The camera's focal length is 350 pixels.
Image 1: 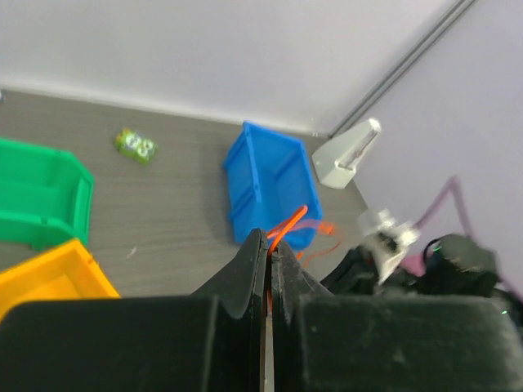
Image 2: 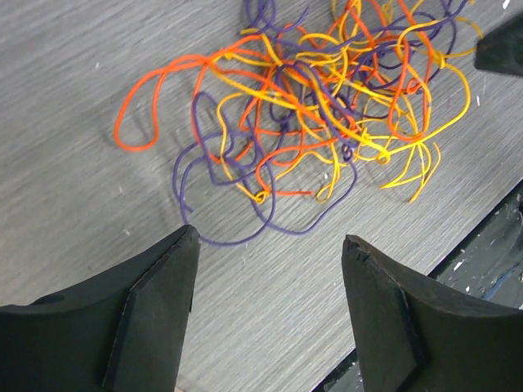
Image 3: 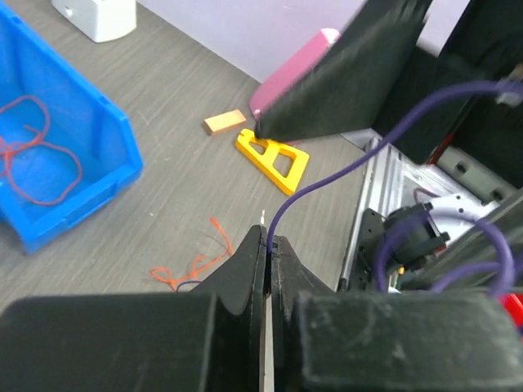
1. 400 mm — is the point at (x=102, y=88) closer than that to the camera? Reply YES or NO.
NO
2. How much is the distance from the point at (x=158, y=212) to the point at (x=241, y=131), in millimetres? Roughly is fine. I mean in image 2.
Approximately 67 mm.
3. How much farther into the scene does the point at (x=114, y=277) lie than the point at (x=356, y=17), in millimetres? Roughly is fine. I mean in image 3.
The point at (x=114, y=277) is farther by 271 mm.
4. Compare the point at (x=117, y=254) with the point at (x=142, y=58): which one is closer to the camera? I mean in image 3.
The point at (x=117, y=254), I think.
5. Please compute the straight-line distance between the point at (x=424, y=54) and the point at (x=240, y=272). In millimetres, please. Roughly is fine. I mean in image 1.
About 1026 mm.
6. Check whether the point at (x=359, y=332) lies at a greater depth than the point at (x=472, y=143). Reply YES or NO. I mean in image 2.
NO
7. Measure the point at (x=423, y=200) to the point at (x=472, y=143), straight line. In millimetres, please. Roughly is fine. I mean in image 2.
I get 71 mm.
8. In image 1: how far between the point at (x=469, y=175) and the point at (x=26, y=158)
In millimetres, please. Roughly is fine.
approx 895 mm
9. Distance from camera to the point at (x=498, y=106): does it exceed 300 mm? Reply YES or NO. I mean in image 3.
NO
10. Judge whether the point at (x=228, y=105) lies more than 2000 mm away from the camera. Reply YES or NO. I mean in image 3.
NO
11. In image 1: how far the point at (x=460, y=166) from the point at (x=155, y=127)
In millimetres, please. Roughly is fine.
Just about 724 mm.
